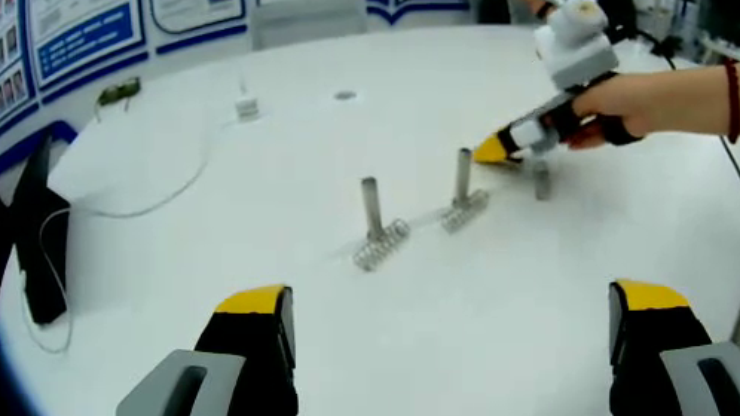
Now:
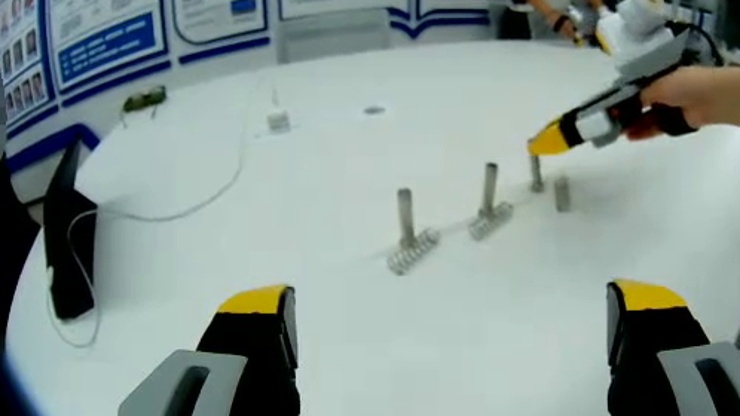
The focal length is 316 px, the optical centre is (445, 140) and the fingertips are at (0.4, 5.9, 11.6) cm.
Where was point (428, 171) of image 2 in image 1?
[399, 160]
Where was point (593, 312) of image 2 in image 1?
[577, 311]
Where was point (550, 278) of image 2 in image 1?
[529, 273]
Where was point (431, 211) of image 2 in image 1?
[401, 201]
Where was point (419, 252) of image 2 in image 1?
[388, 246]
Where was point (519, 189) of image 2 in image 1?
[495, 176]
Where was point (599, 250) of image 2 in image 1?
[581, 243]
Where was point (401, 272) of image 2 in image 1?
[369, 268]
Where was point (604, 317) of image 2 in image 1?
[605, 316]
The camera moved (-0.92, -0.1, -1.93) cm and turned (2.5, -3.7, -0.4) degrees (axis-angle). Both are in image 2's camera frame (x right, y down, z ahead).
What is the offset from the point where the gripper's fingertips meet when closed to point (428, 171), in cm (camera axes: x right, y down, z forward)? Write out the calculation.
Same point in image 1: (399, 160)
Lens distortion: small
Corrected for the turn = (399, 160) rotated by (-2.5, 3.7, 0.4) degrees = (419, 173)
Parallax in x = 419 - 428 = -9 px, too small to triangulate
Depth by eye: about 38.2 cm
Right of the camera = (x - centre x) * depth / focal length = (428 - 445) * 38.2 / 316 = -2.1 cm
Down from the camera = (y - centre y) * depth / focal length = (171 - 140) * 38.2 / 316 = 3.7 cm
From the fingertips = (right, down, depth) - fingertips = (-2.1, 3.7, 38.2) - (0.4, 5.9, 11.6) = (-2.5, -2.2, 26.6) cm
Would closing now pinch that exact spot? no
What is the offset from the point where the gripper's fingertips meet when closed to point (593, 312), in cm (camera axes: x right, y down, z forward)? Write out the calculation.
Same point in image 1: (577, 311)
Lens distortion: too large to triangulate
Depth by eye: about 19.7 cm
Right of the camera: about 11.4 cm
Down from the camera: about 13.3 cm
From the fingertips = (right, down, depth) - fingertips = (11.4, 13.3, 19.7) - (0.4, 5.9, 11.6) = (11.0, 7.4, 8.1) cm
Would closing now pinch that exact spot? no
